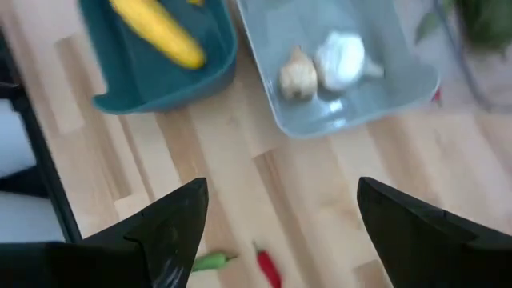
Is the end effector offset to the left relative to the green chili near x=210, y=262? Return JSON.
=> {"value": false}
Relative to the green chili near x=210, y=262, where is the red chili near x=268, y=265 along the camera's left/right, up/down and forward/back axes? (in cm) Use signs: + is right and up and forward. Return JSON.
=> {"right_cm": 6.5, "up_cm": -0.3, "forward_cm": -0.2}
